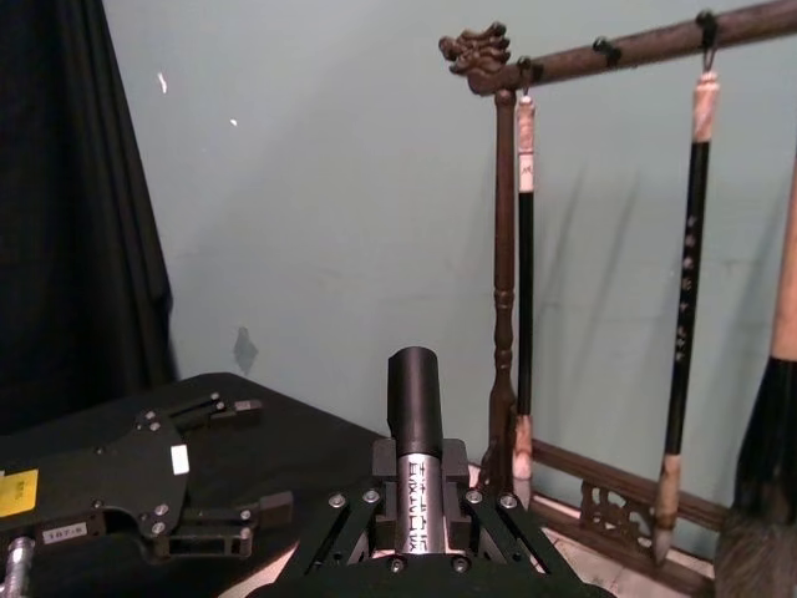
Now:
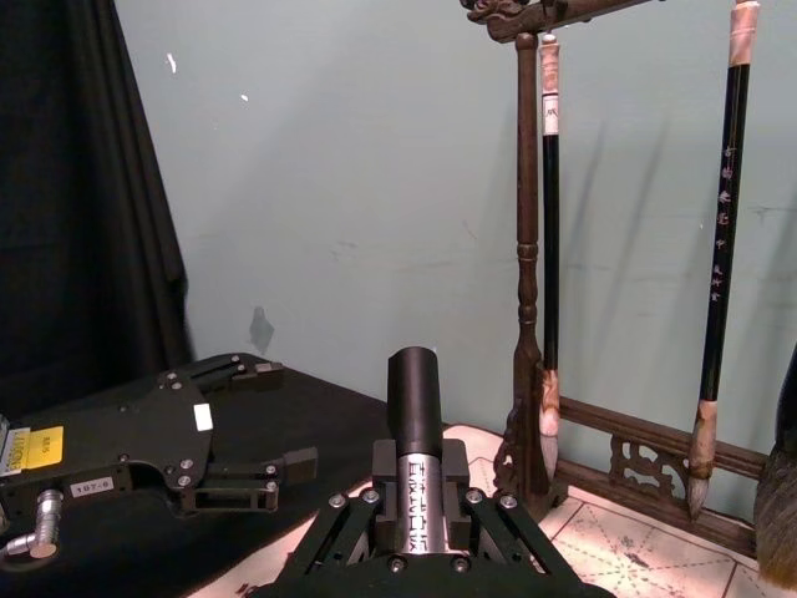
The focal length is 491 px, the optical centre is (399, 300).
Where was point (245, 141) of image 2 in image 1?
[234, 165]
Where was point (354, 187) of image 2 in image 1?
[340, 217]
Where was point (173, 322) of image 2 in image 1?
[157, 340]
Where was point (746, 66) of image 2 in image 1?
[707, 143]
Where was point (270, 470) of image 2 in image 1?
[245, 515]
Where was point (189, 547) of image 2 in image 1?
[163, 583]
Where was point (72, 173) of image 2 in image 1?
[59, 190]
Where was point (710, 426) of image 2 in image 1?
[674, 479]
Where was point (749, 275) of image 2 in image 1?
[716, 325]
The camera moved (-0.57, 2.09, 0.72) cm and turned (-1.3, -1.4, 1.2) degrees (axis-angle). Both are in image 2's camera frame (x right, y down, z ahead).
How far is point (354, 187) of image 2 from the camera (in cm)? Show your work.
Match in image 1: (340, 217)
Lens distortion: small
Without the rotation = (340, 217) rotated by (1.3, 1.4, -1.2) degrees = (350, 207)
Shift in y = 207 - 187 = 20 px
Pixels from centre = 207 - 300 = -93 px
Depth = (focal length * move down - pixels from centre * move ahead) / shift = (491 * 2.09 - (-93) * 0.72) / 20 = (1026.19 - (-66.96)) / 20 = 1093.15 / 20 = 54.7 cm
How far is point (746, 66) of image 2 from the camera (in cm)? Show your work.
Match in image 1: (707, 143)
Lens distortion: small
Without the rotation = (707, 143) rotated by (1.3, 1.4, -1.2) degrees = (723, 121)
Shift in y = 121 - 66 = 55 px
Pixels from centre = 121 - 300 = -179 px
Depth = (focal length * move down - pixels from centre * move ahead) / shift = (491 * 2.09 - (-179) * 0.72) / 55 = (1026.19 - (-128.88)) / 55 = 1155.07 / 55 = 21.0 cm
